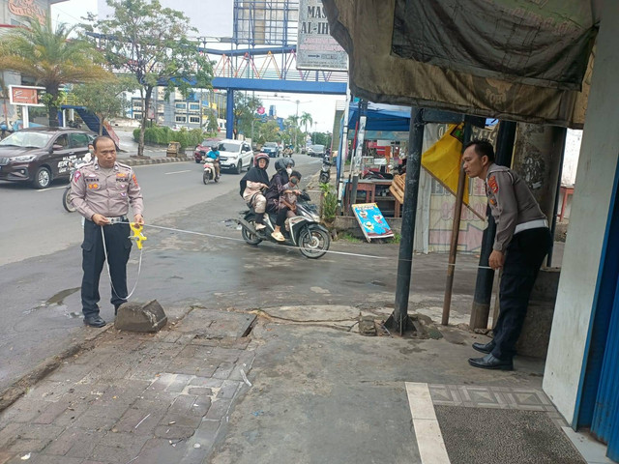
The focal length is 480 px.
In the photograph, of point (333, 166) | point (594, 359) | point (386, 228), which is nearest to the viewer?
point (594, 359)

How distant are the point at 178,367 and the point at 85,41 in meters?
25.3

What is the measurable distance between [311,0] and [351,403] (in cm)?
2001

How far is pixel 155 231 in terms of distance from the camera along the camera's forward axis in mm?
9516

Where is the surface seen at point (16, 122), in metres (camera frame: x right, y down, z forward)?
(-15.76, -5.91, 25.78)

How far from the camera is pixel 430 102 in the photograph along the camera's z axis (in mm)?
3445

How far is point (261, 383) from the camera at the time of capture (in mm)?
3498

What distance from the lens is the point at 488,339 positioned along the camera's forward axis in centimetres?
449

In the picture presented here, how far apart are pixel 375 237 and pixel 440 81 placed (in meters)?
6.58

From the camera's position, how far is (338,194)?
35.9ft

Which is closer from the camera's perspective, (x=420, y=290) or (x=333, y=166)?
(x=420, y=290)

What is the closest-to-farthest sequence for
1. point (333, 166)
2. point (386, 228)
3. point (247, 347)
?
1. point (247, 347)
2. point (386, 228)
3. point (333, 166)

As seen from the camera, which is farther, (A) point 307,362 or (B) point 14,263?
(B) point 14,263

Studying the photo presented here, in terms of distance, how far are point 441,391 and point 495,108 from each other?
2.17 metres

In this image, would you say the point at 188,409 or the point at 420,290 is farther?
the point at 420,290

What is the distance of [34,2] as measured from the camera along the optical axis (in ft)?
120

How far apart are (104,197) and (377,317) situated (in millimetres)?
2970

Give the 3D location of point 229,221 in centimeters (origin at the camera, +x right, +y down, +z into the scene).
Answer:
(-190, -24, 1138)

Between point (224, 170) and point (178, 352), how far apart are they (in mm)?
22036

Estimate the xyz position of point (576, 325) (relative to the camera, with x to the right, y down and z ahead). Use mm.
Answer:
(1662, 580, 2975)

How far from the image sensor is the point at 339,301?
5816 mm

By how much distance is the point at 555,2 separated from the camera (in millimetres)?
3461

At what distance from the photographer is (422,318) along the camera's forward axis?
15.9ft
